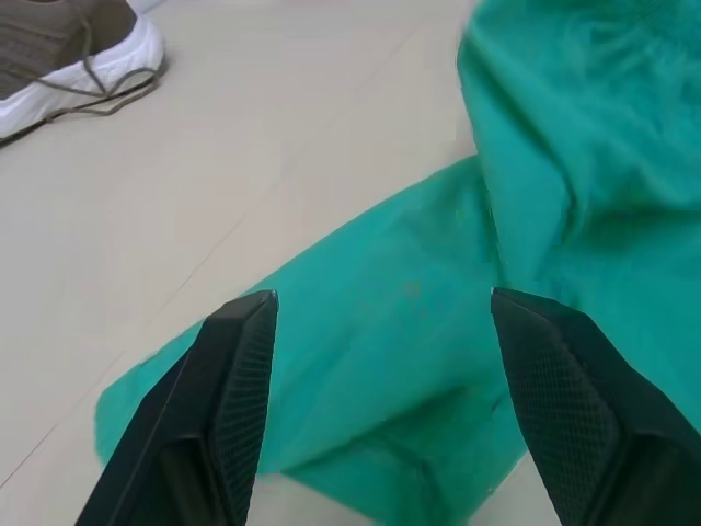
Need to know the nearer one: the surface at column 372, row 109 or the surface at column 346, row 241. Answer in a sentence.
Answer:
Comparing how far the surface at column 372, row 109 and the surface at column 346, row 241 are from the camera, the nearer is the surface at column 346, row 241.
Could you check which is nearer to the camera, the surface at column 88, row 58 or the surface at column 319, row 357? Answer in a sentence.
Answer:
The surface at column 88, row 58 and the surface at column 319, row 357 differ in depth, and the closer of them is the surface at column 319, row 357.
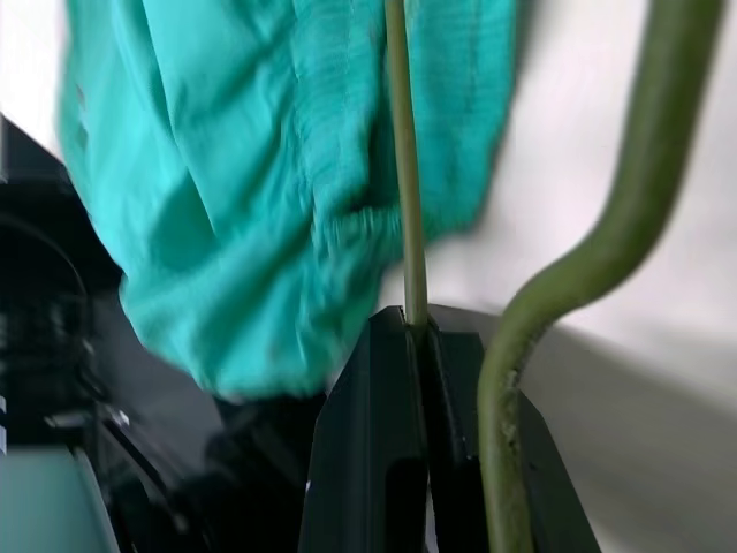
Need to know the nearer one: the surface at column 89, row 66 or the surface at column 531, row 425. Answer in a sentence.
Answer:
Comparing how far the surface at column 89, row 66 and the surface at column 531, row 425 are from the camera, the nearer is the surface at column 531, row 425.
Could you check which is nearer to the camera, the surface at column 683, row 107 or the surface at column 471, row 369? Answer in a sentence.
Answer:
The surface at column 683, row 107 and the surface at column 471, row 369 differ in depth, and the closer of them is the surface at column 683, row 107.
